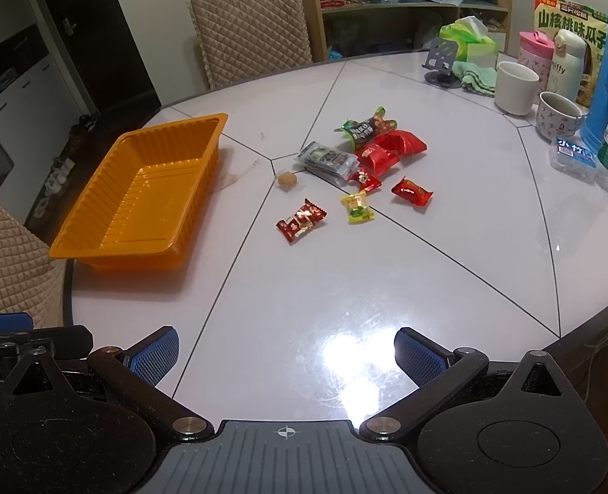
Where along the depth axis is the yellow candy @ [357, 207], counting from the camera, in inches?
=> about 15.5 in
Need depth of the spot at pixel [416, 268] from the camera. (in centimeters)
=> about 34.8 cm
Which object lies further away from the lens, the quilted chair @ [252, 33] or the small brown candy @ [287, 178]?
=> the quilted chair
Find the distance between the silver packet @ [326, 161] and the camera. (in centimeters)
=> about 43.8 cm
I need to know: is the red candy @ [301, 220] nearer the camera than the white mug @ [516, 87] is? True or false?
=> true
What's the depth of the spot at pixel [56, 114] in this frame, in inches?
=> about 82.3 in
